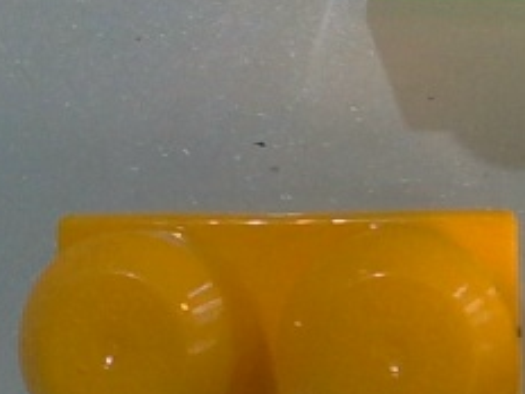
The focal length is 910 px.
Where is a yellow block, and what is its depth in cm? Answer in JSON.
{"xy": [356, 336], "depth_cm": 10.0}
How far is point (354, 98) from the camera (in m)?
0.162
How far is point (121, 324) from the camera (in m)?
0.102
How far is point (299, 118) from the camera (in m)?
0.163
